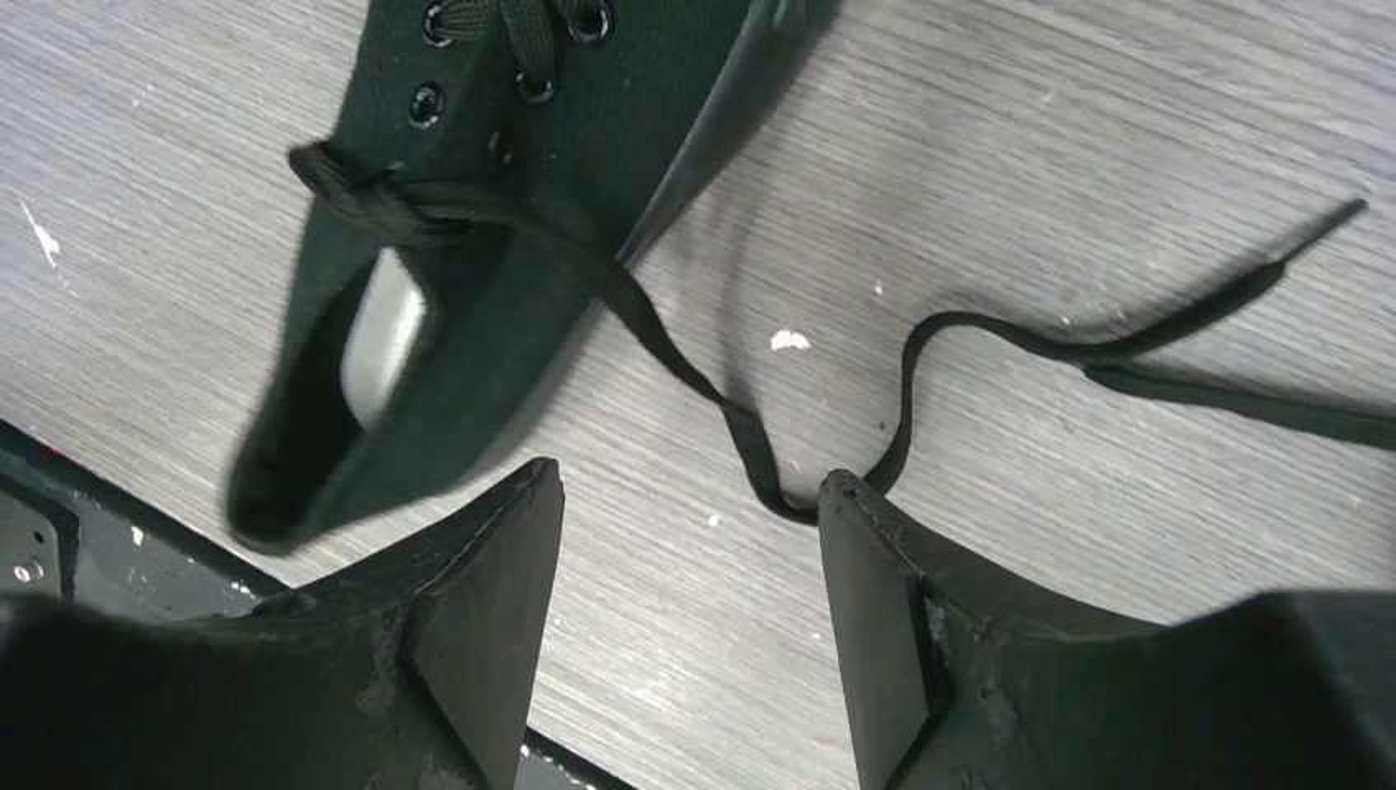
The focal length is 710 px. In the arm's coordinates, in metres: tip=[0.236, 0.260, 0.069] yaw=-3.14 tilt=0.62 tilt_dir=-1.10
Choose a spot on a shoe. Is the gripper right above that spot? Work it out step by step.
Shoe: pixel (545, 116)
Going straight down, the gripper lands at: (754, 394)
Error right in the picture ≈ -0.037 m
Error up in the picture ≈ 0.072 m
Picture right, in the arm's axes = (cos(yaw), sin(yaw)) = (cos(-3.14), sin(-3.14)) = (-1.000, -0.002)
Picture up, in the arm's axes = (-sin(yaw), cos(yaw)) = (0.002, -1.000)
Move = error right × picture right + error up × picture up = -0.037 × (-1.000, -0.002) + 0.072 × (0.002, -1.000) = (0.037, -0.072) m
Goal = tip + move = (0.236, 0.260) + (0.037, -0.072) = (0.273, 0.188) m
Length of the move = √(0.037² + (-0.072)²) = 0.081 m
Lined up (within 0.02 m)? 0.081 ≥ 0.02, so no
